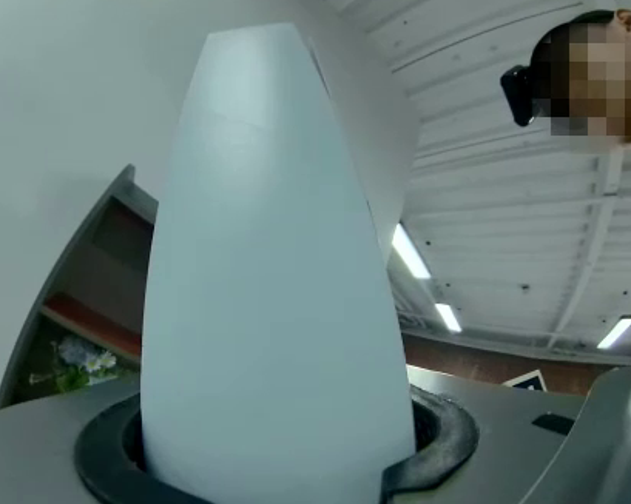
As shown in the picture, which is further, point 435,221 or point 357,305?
point 435,221

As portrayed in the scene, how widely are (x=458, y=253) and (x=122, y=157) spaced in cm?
319.9

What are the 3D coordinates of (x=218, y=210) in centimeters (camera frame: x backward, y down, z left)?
(-8.1, -1.6, 3.6)

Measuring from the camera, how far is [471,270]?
2.886 m

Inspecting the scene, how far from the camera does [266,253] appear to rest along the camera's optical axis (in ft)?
0.263

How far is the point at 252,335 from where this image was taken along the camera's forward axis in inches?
2.80

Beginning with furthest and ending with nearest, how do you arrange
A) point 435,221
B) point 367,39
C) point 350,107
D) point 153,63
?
point 435,221 > point 367,39 > point 350,107 > point 153,63

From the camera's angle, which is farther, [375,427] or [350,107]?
[350,107]

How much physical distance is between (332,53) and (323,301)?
1.194m

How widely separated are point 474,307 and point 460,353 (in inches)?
62.66

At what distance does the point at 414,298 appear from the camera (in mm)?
4287

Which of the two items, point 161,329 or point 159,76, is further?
point 159,76

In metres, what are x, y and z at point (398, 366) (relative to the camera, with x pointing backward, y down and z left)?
(-0.076, 0.039, -0.029)

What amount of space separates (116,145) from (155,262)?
507 mm

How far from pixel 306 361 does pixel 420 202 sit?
2528 mm

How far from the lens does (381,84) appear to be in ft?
3.772

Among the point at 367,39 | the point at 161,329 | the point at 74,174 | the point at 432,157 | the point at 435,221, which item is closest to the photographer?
the point at 161,329

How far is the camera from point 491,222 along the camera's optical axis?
6.811ft

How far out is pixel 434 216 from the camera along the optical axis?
93.72 inches

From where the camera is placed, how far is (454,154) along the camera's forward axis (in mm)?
1675

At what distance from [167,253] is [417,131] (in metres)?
1.778

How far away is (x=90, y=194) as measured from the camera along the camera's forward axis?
1.058ft

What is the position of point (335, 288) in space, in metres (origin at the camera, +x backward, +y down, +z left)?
(-0.081, 0.013, -0.007)
